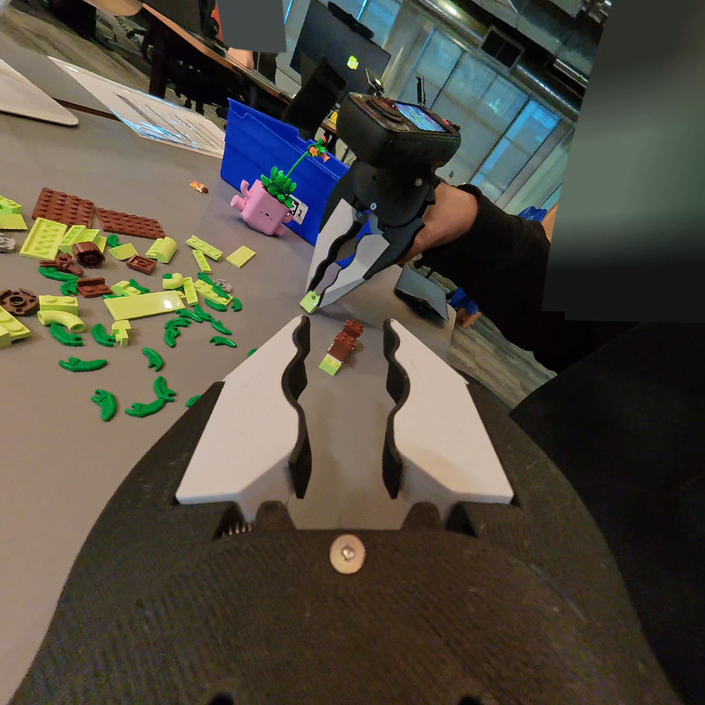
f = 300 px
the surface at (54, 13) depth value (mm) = 3028
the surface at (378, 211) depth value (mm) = 264
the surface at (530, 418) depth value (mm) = 269
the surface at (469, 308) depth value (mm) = 2145
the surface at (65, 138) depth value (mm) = 317
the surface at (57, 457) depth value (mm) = 132
